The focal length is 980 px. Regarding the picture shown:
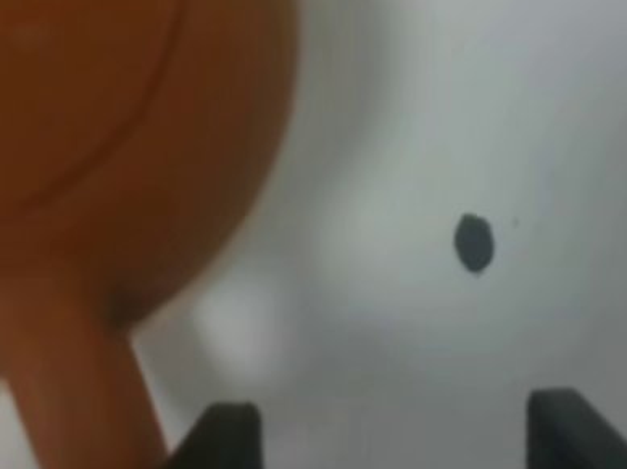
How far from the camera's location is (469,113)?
175 mm

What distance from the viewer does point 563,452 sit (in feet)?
0.33

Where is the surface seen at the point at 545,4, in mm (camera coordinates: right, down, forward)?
(43, -42, 178)

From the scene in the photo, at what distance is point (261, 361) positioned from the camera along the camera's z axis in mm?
166

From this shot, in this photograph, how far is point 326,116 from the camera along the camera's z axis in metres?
0.17

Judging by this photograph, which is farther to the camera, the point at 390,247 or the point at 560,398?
the point at 390,247

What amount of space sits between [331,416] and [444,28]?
0.07m

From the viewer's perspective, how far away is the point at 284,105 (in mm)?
155

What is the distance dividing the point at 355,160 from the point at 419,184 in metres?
0.01

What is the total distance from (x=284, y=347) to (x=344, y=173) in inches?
1.24

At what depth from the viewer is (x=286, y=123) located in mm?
160

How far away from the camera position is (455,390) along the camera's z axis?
0.572 feet

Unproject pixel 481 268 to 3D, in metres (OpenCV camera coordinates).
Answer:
(0.030, 0.006, 0.175)

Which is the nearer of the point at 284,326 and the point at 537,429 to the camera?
the point at 537,429

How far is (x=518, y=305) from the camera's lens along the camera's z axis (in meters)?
0.18

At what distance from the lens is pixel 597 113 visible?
0.18m

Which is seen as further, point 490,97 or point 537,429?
point 490,97

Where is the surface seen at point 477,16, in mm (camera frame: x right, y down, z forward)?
(30, -39, 175)

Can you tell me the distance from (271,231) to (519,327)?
0.161ft

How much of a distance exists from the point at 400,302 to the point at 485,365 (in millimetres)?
20
